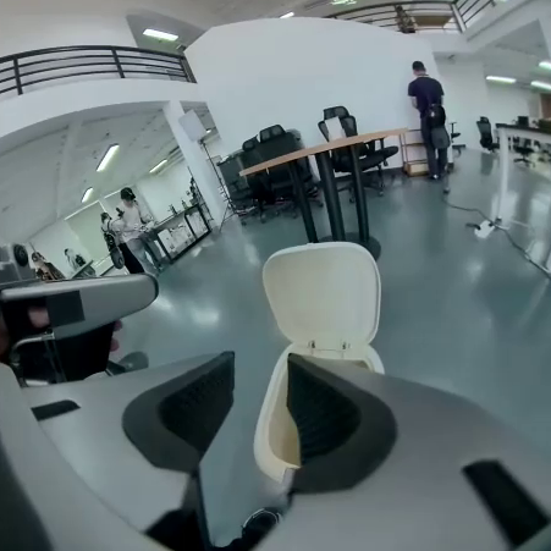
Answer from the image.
1. Width across the lid near (321, 288), please. No need to be exact. Tell me briefly.
Side to side, the width of the lid near (321, 288) is about 19 cm.
2. Guess how far the lid near (321, 288) is from the lens. No need to be exact. Tell me briefly.
Looking through the camera, the lid near (321, 288) is about 29 cm away.
